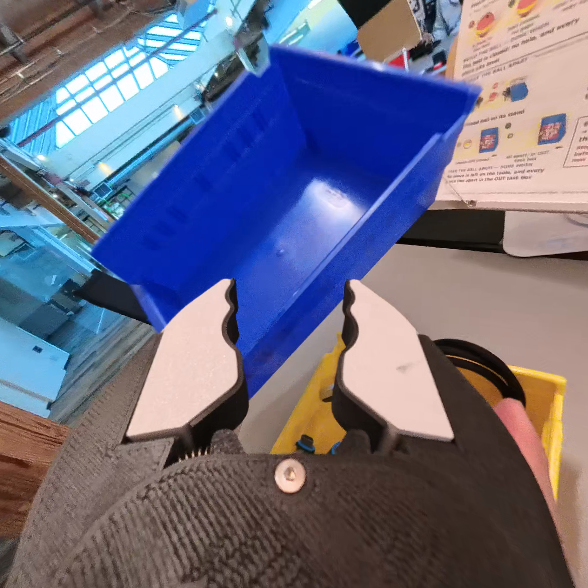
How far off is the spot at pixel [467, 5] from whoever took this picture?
327 mm
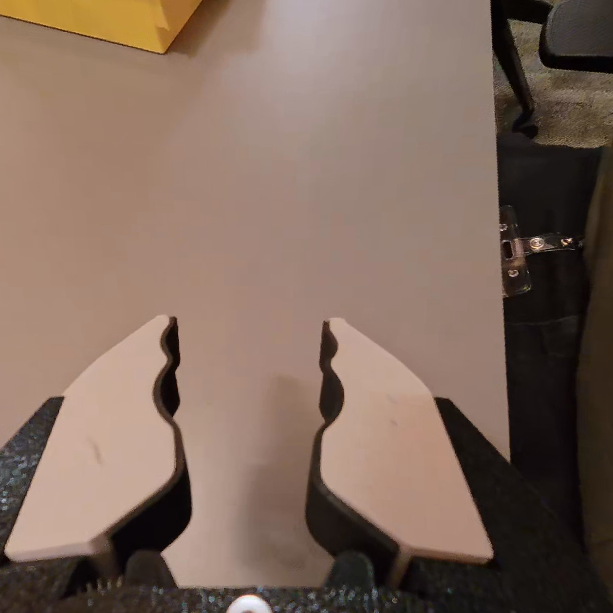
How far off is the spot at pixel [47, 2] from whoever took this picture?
353 mm
